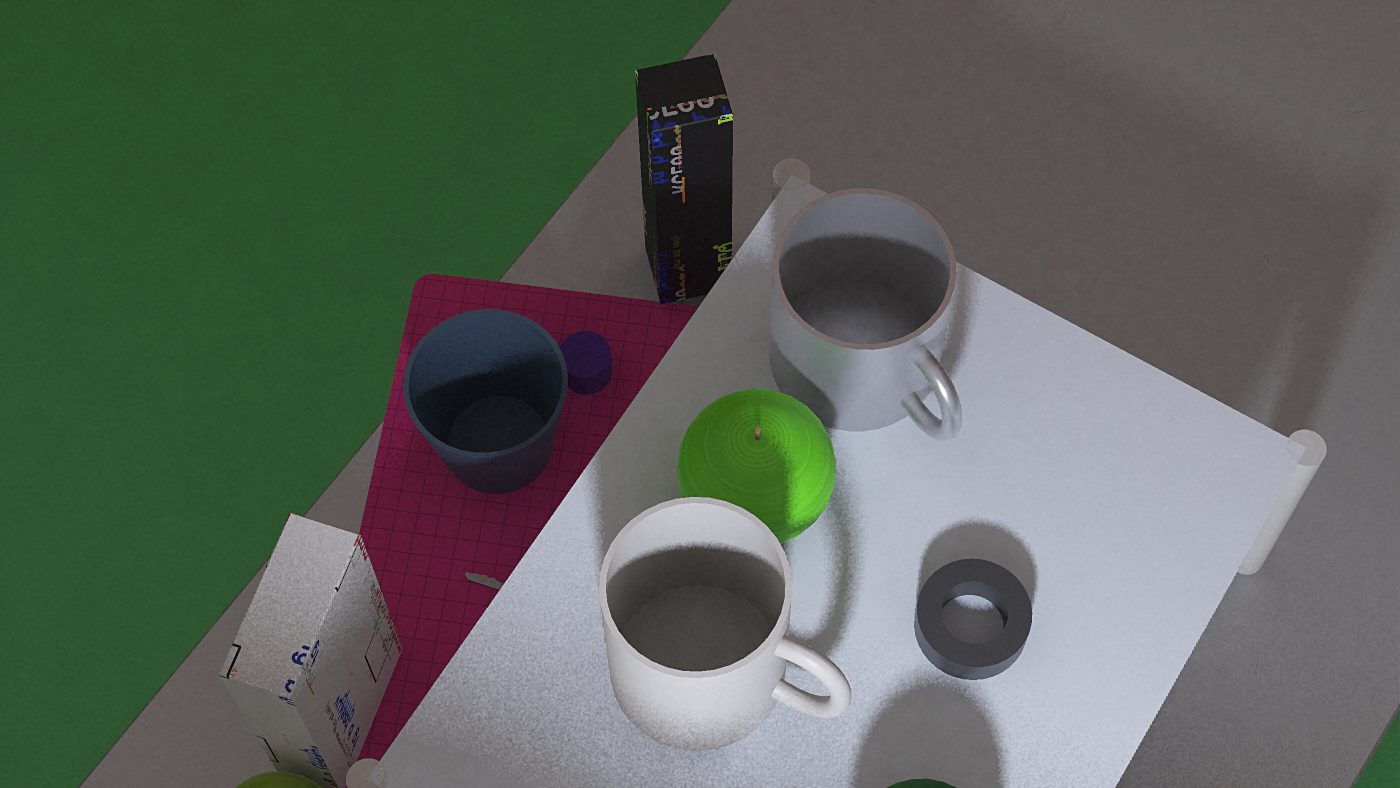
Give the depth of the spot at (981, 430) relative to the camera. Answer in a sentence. Relative to the camera, the spot at (981, 430) sits at a depth of 1.19 metres.
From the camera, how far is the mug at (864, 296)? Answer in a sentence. The mug at (864, 296) has a depth from the camera of 1.22 metres.
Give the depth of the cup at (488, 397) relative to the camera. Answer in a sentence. The depth at the cup at (488, 397) is 1.36 metres.
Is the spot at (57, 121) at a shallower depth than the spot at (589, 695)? No.
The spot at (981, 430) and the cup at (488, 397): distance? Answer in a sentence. A straight line from the spot at (981, 430) to the cup at (488, 397) would be 0.32 metres long.
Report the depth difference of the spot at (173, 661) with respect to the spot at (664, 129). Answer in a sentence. In this image, the spot at (173, 661) is behind the spot at (664, 129) by roughly 0.87 metres.
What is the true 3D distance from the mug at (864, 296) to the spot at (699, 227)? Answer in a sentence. The distance separating the mug at (864, 296) and the spot at (699, 227) is roughly 0.14 metres.
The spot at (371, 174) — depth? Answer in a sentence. Relative to the camera, the spot at (371, 174) sits at a depth of 2.30 metres.
